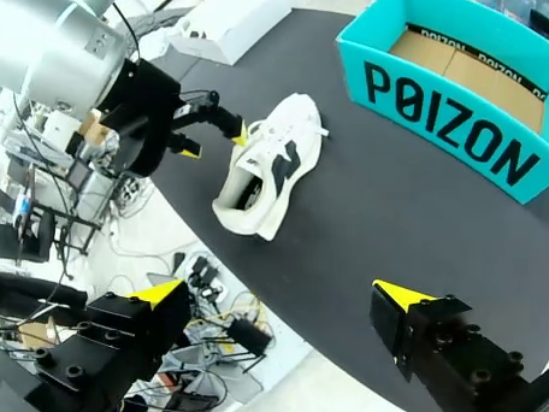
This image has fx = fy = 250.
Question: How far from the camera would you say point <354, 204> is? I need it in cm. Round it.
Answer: 41

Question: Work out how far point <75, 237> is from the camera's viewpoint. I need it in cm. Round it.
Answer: 213

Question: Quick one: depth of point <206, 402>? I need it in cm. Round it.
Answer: 76

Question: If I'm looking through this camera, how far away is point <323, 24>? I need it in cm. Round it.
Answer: 58

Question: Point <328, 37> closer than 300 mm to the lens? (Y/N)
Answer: N

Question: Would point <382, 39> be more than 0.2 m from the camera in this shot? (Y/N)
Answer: Y

